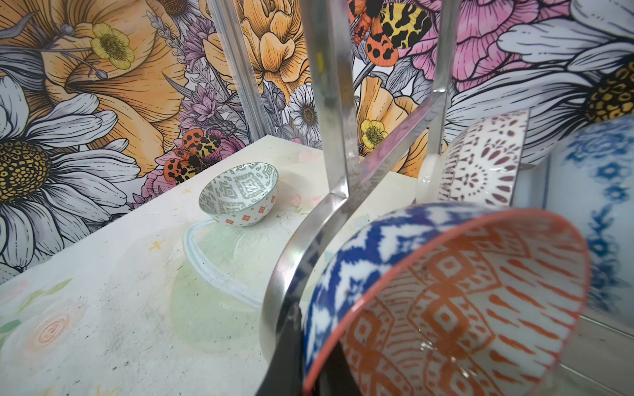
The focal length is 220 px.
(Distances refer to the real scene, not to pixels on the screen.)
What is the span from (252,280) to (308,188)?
174 mm

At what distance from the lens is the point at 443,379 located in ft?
0.38

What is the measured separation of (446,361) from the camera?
0.394 ft

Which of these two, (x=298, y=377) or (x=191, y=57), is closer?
(x=298, y=377)

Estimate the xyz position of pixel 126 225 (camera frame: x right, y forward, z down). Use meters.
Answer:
(-0.333, 0.407, 0.060)

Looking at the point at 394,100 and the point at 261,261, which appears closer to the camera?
the point at 261,261

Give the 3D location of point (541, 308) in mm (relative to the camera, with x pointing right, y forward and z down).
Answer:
(101, 97, 48)

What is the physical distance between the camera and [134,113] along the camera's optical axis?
450mm

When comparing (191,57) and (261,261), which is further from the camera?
(191,57)

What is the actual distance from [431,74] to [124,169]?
22.84 inches

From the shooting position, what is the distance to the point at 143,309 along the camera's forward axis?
0.27m

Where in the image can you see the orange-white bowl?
[446,301]

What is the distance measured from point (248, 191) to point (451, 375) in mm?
331

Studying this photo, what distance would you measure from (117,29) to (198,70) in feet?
0.47

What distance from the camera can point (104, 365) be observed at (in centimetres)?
22.4

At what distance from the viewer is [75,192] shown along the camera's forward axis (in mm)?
423

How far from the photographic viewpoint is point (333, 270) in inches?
2.93

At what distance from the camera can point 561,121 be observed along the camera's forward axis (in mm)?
226
